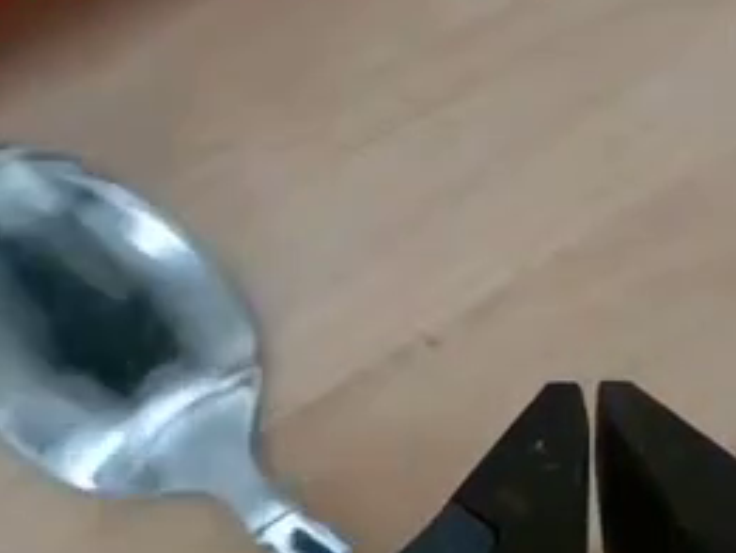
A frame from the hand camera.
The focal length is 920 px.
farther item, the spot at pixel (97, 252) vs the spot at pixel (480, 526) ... the spot at pixel (97, 252)
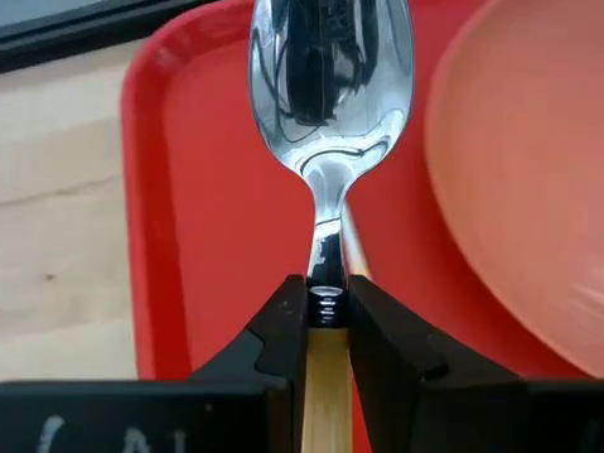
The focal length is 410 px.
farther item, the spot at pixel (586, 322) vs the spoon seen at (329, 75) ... the spot at pixel (586, 322)
